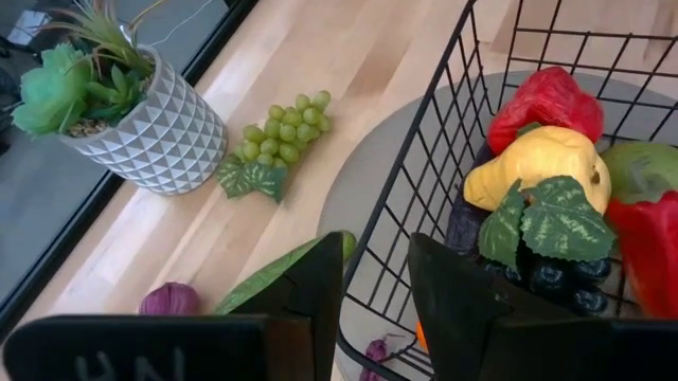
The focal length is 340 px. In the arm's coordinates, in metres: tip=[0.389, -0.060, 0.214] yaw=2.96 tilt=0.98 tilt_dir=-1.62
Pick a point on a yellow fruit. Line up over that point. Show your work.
Yellow fruit: pixel (535, 164)
Spot straight below the gripper: (405, 364)
Gap right in the image: about 0.097 m
Gap up in the image: about 0.093 m
Image right, in the arm's axes = (cos(yaw), sin(yaw)) = (cos(2.96), sin(2.96)) = (-0.984, 0.181)
Image up, in the arm's axes = (-sin(yaw), cos(yaw)) = (-0.181, -0.984)
Move = gap right * image right + gap up * image up = 0.097 * (-0.984, 0.181) + 0.093 * (-0.181, -0.984) = (-0.112, -0.074) m
Goal = tip + move = (0.389, -0.060) + (-0.112, -0.074) = (0.277, -0.134) m
Distance to move = sqrt((-0.112)^2 + (-0.074)^2) = 0.134 m
Already lined up (within 0.02 m)? 0.134 >= 0.02, so no
